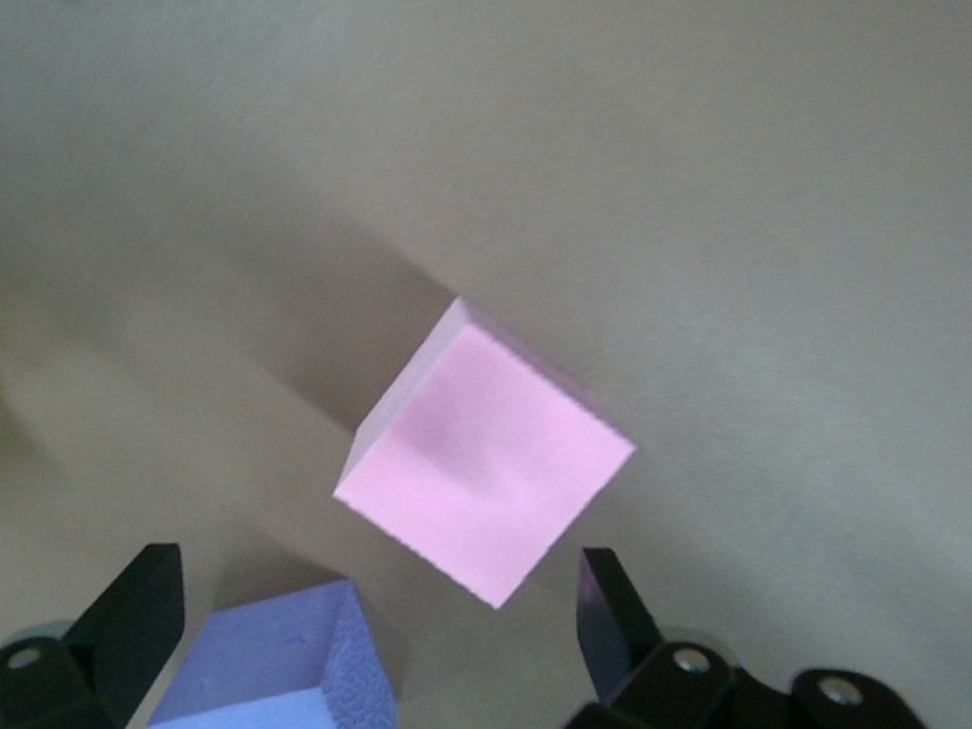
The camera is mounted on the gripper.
Q1. Would denying that the purple block near (287, 665) is to the left of the pink block near (476, 460) be a mistake?
A1. Yes

Q2. To slide the pink block near (476, 460) toward the purple block near (287, 665), which way should I push it, left or right, from the camera's view?
A2. Left

Q3. If y counts upward from the bottom of the image, does max(y of the purple block near (287, 665), y of the pink block near (476, 460)) equal the y of the purple block near (287, 665)?
A3. No

